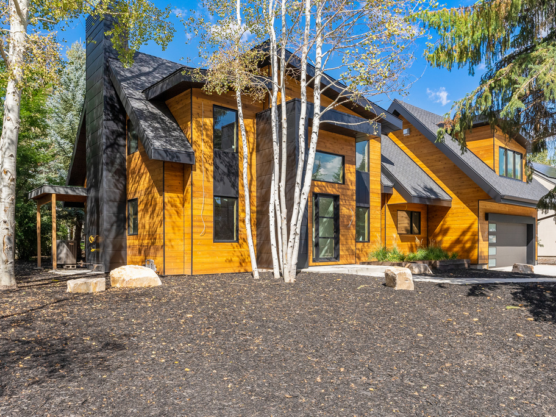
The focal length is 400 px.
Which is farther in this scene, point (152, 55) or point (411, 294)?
point (152, 55)

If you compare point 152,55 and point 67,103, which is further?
point 67,103

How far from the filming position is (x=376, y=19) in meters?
8.32

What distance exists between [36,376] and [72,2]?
8.37 meters

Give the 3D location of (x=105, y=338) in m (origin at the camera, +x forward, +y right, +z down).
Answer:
(4.88, -2.05, 1.55)

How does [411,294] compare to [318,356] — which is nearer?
[318,356]

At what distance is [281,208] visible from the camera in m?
9.23

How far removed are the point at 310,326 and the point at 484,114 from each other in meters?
4.81

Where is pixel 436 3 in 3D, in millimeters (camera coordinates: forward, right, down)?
(7272, 2881, -3719)

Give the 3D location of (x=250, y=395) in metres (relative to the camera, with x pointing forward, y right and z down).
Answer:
(3.51, -0.24, 1.62)

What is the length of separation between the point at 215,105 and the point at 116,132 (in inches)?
140

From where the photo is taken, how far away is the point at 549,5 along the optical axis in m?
6.68

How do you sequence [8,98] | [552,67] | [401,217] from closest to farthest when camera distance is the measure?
[552,67], [8,98], [401,217]

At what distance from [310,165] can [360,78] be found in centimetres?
208

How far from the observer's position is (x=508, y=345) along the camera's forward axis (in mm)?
4974

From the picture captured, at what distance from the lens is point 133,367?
160 inches

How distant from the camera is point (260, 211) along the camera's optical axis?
11.8 m

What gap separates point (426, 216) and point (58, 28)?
1347cm

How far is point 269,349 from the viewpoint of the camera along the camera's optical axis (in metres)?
4.68

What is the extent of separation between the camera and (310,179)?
8970 mm

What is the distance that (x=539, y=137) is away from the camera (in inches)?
289

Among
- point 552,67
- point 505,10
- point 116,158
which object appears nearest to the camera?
point 552,67

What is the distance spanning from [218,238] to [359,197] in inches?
206
